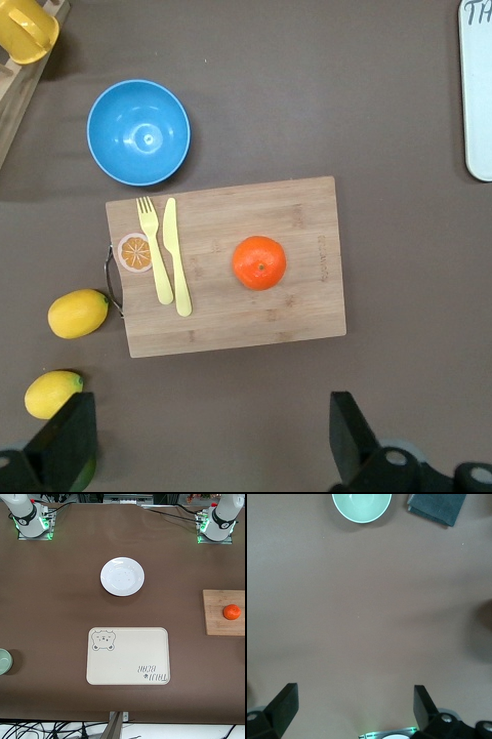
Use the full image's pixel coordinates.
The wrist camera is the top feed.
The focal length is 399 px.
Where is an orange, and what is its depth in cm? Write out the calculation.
Pixel: (259, 261)
Opposite edges: (232, 263), (286, 263)
Apparent span = 286 − 232 = 54 px
True span ≈ 7.3 cm
Distance = focal length × true span / apparent span = 399 × 7.3 / 54 = 53.9 cm
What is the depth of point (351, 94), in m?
0.56
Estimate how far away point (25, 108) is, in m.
0.56
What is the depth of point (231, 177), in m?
0.58
